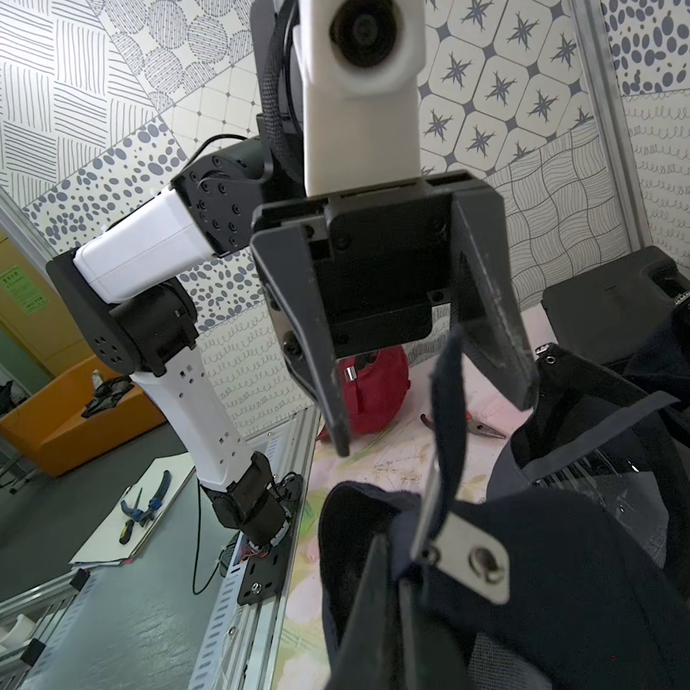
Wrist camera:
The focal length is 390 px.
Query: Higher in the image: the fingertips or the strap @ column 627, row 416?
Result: The strap @ column 627, row 416.
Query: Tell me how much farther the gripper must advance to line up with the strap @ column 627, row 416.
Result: 18.7 cm.
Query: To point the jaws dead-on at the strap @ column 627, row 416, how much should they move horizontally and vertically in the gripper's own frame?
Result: 18.4 cm right, 10.5 cm down.
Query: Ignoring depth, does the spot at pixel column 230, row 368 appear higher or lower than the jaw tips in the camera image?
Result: Higher.
